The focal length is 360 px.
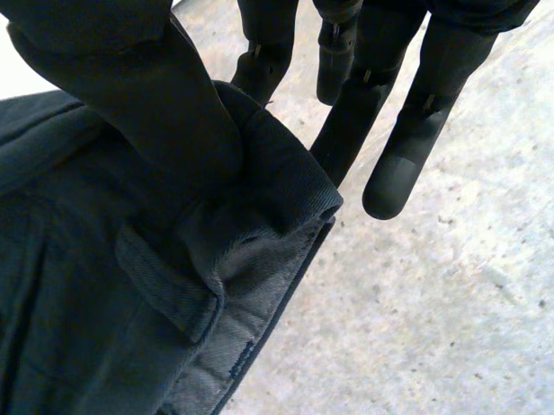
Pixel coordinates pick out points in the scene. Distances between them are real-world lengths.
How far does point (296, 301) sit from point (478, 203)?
359mm

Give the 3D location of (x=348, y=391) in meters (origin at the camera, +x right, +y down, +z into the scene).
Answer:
(0.120, 0.309, 0.592)

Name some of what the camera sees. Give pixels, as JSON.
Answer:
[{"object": "waistband", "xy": [262, 183]}]

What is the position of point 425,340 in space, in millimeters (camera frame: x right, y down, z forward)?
(246, 221, 582)

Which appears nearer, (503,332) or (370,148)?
(503,332)

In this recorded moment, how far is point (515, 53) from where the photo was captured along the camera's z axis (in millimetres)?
646

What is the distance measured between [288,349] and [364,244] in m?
0.231

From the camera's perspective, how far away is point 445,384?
0.563m

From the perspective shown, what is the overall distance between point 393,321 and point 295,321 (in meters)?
0.168

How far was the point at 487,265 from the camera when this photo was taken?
0.585 m

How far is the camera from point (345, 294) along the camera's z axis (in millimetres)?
625

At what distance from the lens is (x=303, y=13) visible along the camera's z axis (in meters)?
0.761

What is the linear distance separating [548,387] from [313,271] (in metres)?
0.394

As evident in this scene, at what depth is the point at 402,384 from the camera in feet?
1.890

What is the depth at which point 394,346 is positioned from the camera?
23.26 inches

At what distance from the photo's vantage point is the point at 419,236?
618 mm
